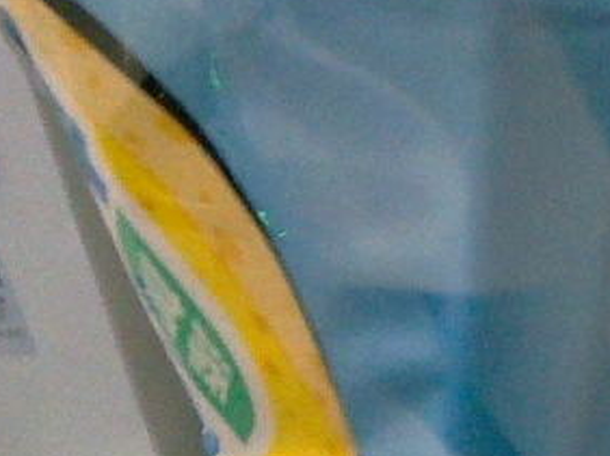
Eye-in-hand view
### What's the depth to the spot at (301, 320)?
about 6.6 centimeters

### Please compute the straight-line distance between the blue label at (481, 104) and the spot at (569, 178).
about 0.8 centimeters

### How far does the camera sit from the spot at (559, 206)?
about 5.9 centimeters

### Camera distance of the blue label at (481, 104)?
about 5.8 centimeters

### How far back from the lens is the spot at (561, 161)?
about 5.8 centimeters

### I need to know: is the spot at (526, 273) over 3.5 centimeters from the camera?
yes

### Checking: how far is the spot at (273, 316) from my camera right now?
about 6.7 centimeters

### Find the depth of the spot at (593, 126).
about 5.8 centimeters

